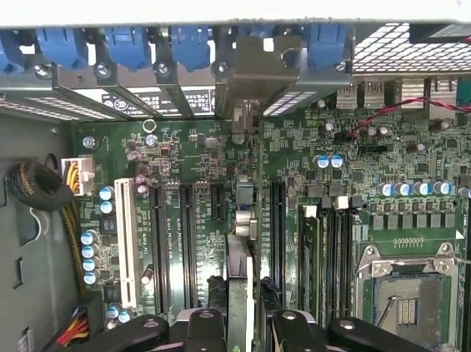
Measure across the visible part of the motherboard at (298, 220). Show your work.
Real size ≈ 27.8 cm
Edges: (79, 199), (470, 237)
Apparent size = √((470 − 79)² + (237 − 199)²) = 393 px
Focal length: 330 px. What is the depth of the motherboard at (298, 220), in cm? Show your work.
Depth = focal length × real size / apparent size = 330 × 27.8 / 393 = 23.3 cm
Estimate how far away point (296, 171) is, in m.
0.226
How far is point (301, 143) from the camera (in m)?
0.224
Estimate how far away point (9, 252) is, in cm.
16.1
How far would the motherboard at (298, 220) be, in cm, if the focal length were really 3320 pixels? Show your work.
Depth = focal length × real size / apparent size = 3320 × 27.8 / 393 = 234.8 cm
